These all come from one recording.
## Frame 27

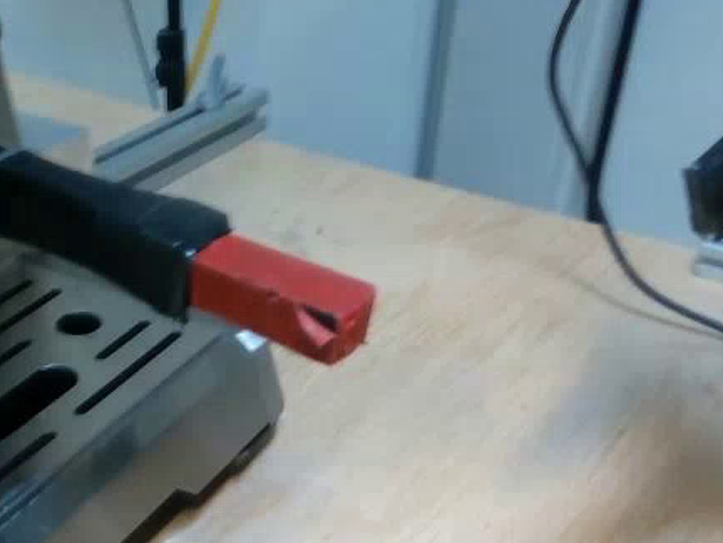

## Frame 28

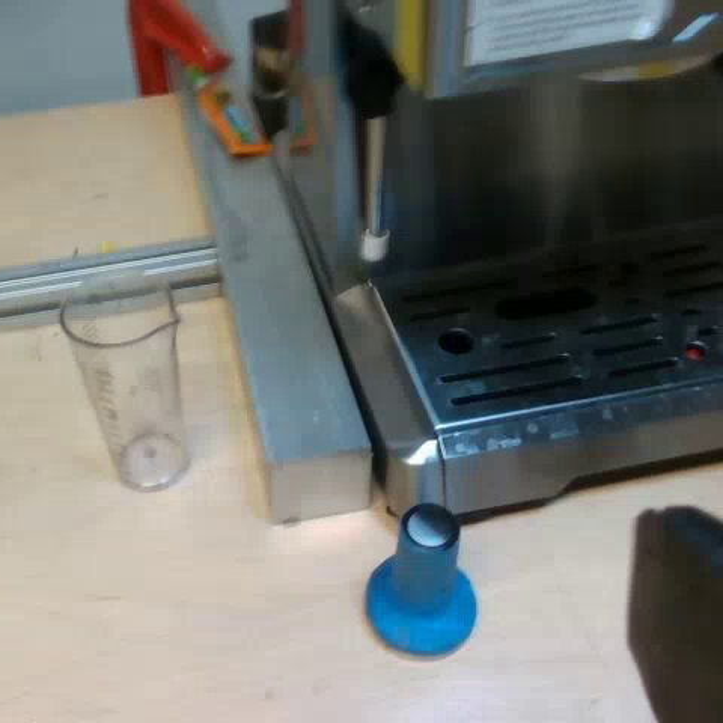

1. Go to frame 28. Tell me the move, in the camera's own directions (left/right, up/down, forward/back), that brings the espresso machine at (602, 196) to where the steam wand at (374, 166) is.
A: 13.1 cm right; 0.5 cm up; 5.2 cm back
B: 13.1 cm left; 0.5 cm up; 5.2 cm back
B: 13.1 cm left; 0.5 cm up; 5.2 cm back
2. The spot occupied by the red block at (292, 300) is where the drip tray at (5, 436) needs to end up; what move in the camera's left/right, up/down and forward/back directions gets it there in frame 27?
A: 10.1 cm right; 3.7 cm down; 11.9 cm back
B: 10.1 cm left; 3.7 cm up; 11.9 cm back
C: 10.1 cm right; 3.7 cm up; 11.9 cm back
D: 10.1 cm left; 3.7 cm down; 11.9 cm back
C: 10.1 cm right; 3.7 cm up; 11.9 cm back
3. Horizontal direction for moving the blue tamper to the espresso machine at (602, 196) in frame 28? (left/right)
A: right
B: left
A: right
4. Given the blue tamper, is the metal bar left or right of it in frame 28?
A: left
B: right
A: left
